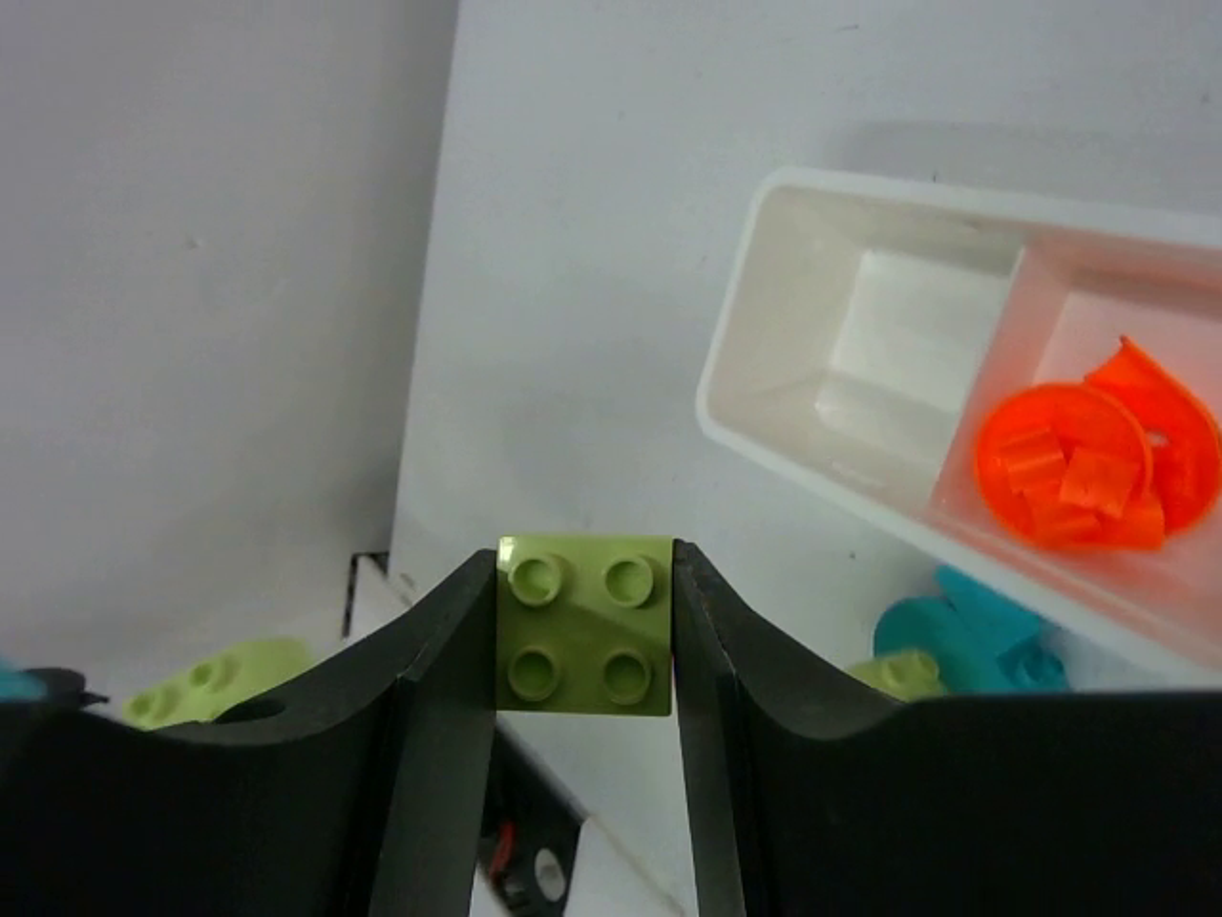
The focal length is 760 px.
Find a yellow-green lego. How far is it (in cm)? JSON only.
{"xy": [583, 600], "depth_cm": 13.3}
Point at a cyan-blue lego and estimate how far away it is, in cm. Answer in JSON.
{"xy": [982, 639], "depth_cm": 22.8}
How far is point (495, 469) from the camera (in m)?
0.536
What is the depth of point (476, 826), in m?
0.110
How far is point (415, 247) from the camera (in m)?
0.700
